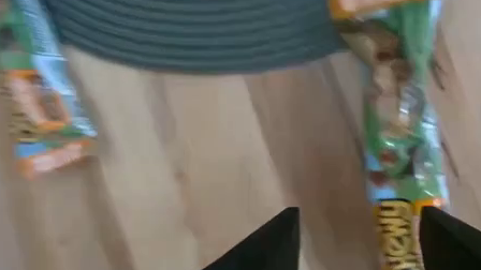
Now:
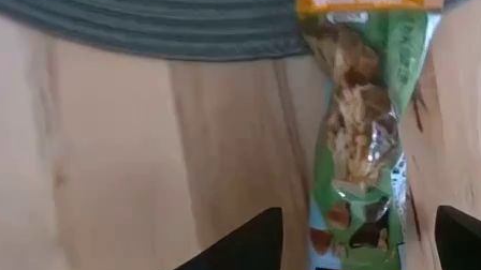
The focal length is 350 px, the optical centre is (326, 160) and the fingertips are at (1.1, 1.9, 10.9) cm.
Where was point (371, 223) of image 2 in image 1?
[414, 160]
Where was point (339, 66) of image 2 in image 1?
[370, 51]
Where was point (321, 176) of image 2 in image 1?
[371, 129]
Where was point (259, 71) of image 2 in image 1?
[310, 68]
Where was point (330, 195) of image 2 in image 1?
[379, 143]
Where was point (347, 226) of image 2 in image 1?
[396, 164]
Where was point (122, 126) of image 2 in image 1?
[218, 129]
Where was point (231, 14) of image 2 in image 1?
[285, 30]
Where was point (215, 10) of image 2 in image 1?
[273, 30]
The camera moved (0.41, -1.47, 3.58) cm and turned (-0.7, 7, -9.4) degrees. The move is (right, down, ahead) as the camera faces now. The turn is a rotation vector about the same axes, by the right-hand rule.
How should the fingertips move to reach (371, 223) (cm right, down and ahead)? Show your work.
Match in image 1: (414, 160)
Lens distortion: small
With the camera's turn undone = (414, 160) rotated by (0.7, -7, 9.4) degrees = (369, 166)
Disparity in y = 166 - 223 = -57 px
Pixels from centre = 166 - 160 = 6 px
Depth = (focal length · move down - pixels from centre · move ahead) / disparity = (350 · (-1.47) - 6 · 3.58) / (-57) = (-514.5 - 21.48) / (-57) = -535.98 / (-57) = 9.4 cm
Right of the camera = (x - centre x) · depth / focal length = (371 - 326) · 9.4 / 350 = 1.2 cm
Down from the camera = (y - centre y) · depth / focal length = (223 - 160) · 9.4 / 350 = 1.7 cm
From the fingertips = (right, down, depth) - fingertips = (1.2, 1.7, 9.4) - (1.1, 1.9, 10.9) = (0.1, -0.2, -1.5) cm
Would the fingertips close on that exact spot? yes
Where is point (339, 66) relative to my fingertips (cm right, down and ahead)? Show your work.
Match in image 1: (370, 51)
Lens distortion: small
With the camera's turn undone = (370, 51) rotated by (0.7, -7, 9.4) degrees = (345, 53)
Disparity in y = 53 - 66 = -13 px
Pixels from centre = 53 - 160 = -107 px
Depth = (focal length · move down - pixels from centre · move ahead) / disparity = (350 · (-1.47) - (-107) · 3.58) / (-13) = (-514.5 - (-383.06)) / (-13) = -131.44 / (-13) = 10.1 cm
Right of the camera = (x - centre x) · depth / focal length = (339 - 326) · 10.1 / 350 = 0.4 cm
Down from the camera = (y - centre y) · depth / focal length = (66 - 160) · 10.1 / 350 = -2.7 cm
From the fingertips = (right, down, depth) - fingertips = (0.4, -2.7, 10.1) - (1.1, 1.9, 10.9) = (-0.7, -4.6, -0.8) cm
Would the fingertips close on that exact spot? no
